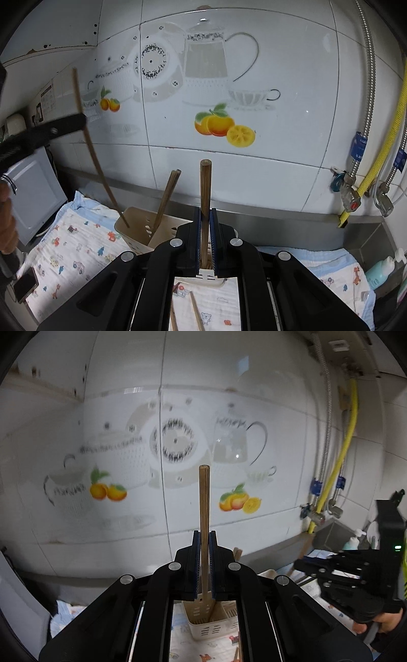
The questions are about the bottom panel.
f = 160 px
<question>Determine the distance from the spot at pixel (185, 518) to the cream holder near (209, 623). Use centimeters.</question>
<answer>Roughly 19.1 cm in a straight line.</answer>
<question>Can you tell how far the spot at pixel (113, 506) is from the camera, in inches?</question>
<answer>I'd estimate 9.0 in.</answer>
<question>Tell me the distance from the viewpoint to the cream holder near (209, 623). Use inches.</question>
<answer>7.3 in or so.</answer>
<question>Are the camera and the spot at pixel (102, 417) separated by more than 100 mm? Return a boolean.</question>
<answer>True</answer>
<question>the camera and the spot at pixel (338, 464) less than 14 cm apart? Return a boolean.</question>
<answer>False</answer>
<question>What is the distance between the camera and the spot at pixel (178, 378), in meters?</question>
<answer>Its depth is about 0.188 m.</answer>
